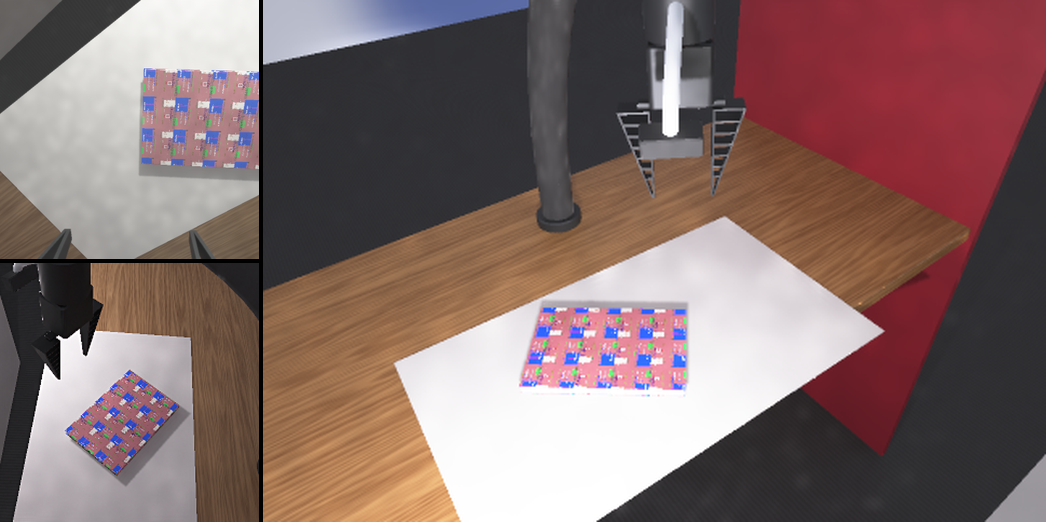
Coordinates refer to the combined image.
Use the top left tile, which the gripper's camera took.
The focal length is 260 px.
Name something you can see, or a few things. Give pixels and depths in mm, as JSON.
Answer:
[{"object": "book", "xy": [217, 117], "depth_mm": 418}]

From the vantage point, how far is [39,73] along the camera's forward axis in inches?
49.15

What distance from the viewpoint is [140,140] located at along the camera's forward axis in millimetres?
460

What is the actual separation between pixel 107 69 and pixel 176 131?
150mm

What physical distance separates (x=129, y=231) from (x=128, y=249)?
0.05 metres

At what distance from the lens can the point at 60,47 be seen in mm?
1198

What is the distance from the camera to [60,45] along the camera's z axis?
1.20 m

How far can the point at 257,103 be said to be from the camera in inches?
15.90

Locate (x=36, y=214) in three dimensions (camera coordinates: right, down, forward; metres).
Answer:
(-0.188, 0.172, 0.541)

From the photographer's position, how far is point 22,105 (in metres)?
0.46

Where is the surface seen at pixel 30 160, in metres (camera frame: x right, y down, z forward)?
(-0.182, 0.056, 0.495)

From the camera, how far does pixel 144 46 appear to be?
40.4 centimetres

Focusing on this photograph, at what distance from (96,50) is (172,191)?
28.5 centimetres

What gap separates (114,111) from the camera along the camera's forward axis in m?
0.45
